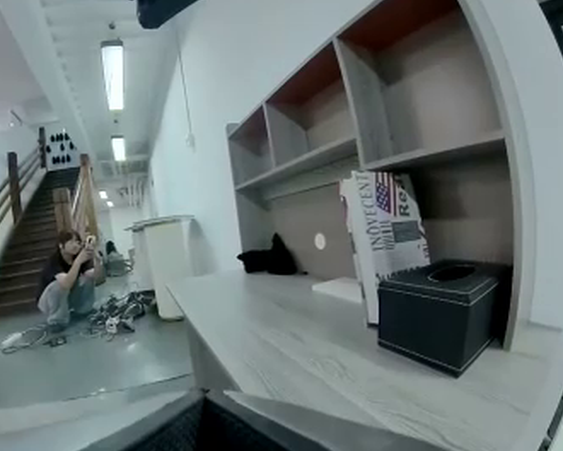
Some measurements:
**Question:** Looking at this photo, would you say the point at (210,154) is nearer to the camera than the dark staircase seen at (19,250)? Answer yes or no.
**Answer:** Yes.

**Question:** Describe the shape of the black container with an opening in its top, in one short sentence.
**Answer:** It is a rectangular box with a rounded opening in its top.

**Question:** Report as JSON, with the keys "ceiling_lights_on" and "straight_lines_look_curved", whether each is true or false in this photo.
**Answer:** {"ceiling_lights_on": true, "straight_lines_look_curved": true}

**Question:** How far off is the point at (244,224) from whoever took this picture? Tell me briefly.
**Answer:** Seen from the camera, the point at (244,224) lies at a depth of 1.03 m.

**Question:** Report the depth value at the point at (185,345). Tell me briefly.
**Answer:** From the viewpoint of this photo, the point at (185,345) is 1.29 m away.

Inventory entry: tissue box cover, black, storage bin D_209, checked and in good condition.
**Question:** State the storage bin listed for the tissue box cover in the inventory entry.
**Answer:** D_209

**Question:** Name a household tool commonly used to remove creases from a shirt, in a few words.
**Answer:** A clothes iron

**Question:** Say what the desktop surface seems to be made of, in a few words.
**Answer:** Wood or wood-look laminate

